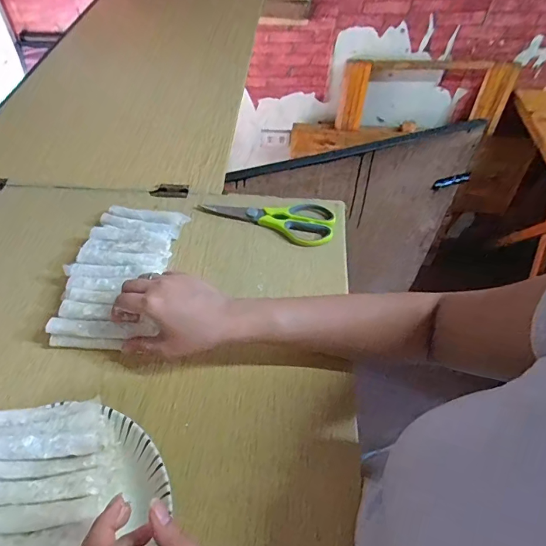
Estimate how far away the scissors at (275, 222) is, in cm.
60.2
